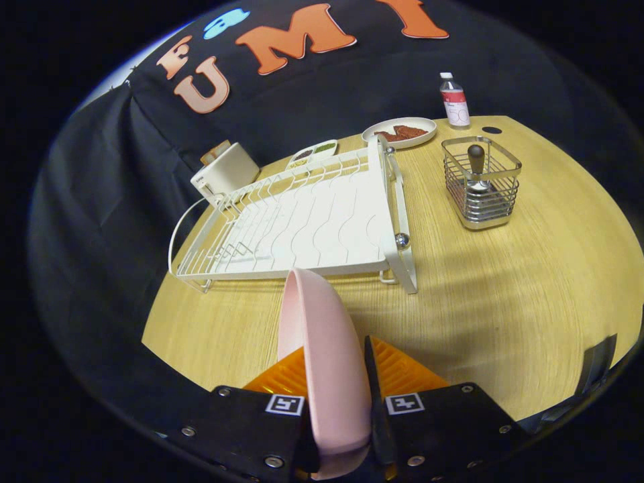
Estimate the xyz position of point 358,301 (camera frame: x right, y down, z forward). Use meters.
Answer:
(0.040, 0.078, 0.237)

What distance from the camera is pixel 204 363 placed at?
0.28 m

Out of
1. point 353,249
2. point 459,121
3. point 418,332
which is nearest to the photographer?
point 418,332

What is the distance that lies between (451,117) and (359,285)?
1.621ft

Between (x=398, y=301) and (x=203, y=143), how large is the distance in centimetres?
99.3

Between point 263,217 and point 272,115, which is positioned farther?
point 272,115

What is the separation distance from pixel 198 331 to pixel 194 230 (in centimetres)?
42.5

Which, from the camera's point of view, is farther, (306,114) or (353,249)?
(306,114)

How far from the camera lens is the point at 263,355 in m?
0.25

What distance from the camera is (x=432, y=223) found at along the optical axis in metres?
0.26

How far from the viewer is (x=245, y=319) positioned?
0.30m

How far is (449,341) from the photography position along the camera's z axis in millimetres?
162

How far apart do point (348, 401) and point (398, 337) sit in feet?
0.49

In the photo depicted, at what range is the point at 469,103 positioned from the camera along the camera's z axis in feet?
1.39

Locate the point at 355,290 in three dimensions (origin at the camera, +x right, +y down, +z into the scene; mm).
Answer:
(39, 65, 247)

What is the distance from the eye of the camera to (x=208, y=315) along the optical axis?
351 millimetres

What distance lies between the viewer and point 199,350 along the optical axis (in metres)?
0.31

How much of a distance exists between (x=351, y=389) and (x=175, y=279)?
2.046ft

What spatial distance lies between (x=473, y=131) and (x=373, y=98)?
321 mm

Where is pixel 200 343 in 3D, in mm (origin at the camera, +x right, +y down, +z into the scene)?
(-233, 210, 320)

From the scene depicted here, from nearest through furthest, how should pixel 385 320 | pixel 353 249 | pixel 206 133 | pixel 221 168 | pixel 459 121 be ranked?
pixel 385 320 < pixel 353 249 < pixel 459 121 < pixel 221 168 < pixel 206 133

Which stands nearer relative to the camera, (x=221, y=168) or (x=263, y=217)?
(x=263, y=217)

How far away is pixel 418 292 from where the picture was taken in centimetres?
21.0
